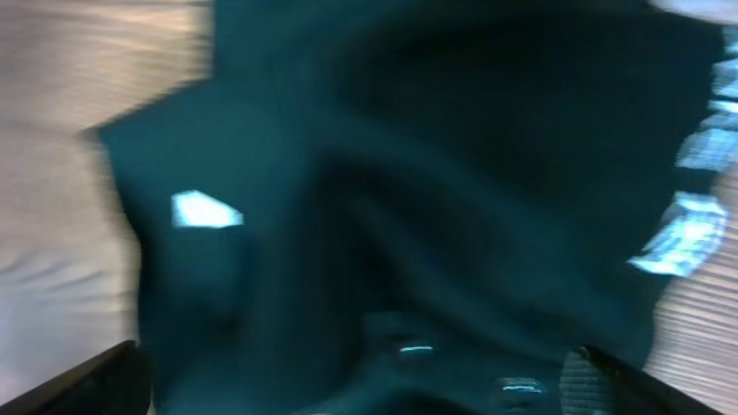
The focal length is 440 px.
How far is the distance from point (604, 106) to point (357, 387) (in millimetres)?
179

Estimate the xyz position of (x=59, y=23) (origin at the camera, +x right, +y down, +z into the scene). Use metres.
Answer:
(-0.160, -0.095, 0.219)

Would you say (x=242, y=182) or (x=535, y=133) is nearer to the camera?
(x=535, y=133)

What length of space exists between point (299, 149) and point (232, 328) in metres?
0.113

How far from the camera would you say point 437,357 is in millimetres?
219

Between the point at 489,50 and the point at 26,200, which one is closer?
the point at 489,50

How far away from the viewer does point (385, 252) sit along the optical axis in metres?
0.210

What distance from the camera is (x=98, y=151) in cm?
24.0

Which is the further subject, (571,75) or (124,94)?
(124,94)

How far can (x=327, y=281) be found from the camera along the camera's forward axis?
22.3 centimetres

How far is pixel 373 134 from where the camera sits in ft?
0.632

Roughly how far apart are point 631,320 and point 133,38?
26.5 centimetres

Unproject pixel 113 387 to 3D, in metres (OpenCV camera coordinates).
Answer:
(-0.047, 0.033, 0.080)

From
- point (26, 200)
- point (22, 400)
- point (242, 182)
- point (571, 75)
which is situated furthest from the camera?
point (26, 200)

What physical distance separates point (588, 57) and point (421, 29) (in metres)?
0.063

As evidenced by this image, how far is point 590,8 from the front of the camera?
158 mm

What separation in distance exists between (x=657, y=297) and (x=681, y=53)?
0.321 feet

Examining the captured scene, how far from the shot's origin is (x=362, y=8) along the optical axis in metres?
0.176

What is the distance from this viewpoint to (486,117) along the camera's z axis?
0.180m

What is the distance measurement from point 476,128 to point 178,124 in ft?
0.476

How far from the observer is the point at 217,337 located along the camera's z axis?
0.250 metres

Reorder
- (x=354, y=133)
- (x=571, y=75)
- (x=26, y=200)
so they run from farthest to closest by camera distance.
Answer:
(x=26, y=200)
(x=354, y=133)
(x=571, y=75)

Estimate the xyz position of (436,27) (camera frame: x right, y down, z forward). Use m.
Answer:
(0.026, -0.070, 0.173)
